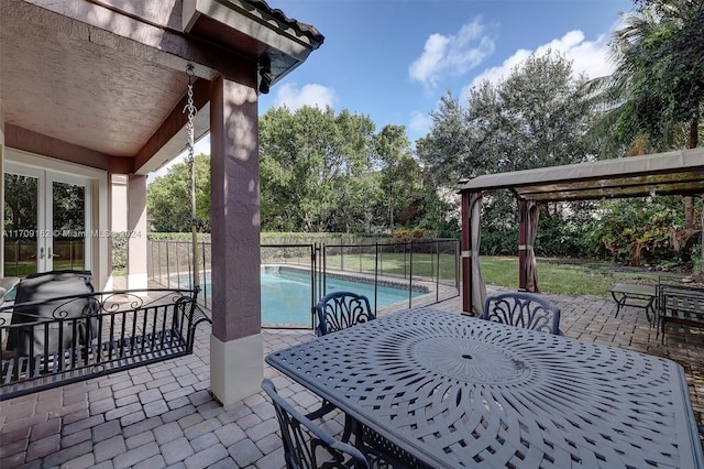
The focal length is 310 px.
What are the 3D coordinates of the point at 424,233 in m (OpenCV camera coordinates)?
(3.88, -0.03, 16.70)

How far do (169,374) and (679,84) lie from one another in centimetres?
868

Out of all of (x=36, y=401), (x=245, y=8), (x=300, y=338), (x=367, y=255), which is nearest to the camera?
(x=245, y=8)

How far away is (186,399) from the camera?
2596mm

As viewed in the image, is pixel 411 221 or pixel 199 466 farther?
pixel 411 221

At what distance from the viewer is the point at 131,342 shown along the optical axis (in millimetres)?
2398

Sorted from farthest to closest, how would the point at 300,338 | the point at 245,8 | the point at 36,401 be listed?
the point at 300,338
the point at 36,401
the point at 245,8

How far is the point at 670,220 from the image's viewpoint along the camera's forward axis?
9.17m

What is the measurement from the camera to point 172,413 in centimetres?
239

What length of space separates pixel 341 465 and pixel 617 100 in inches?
613

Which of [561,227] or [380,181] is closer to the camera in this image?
[561,227]

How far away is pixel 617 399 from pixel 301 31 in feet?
9.76

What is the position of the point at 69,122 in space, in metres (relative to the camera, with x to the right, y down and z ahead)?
(-3.58, -1.42, 3.94)

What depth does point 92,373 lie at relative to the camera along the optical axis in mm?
2070

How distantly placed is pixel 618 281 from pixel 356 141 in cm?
1397

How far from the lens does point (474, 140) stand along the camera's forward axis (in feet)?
51.3

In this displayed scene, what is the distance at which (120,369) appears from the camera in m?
2.12

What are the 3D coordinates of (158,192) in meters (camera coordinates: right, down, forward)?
(-12.68, -2.78, 20.39)

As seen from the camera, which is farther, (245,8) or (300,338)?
(300,338)

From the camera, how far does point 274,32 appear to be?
237 cm

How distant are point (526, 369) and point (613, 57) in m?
13.7

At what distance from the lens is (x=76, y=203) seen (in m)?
5.54

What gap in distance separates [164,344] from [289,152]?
16.1 meters
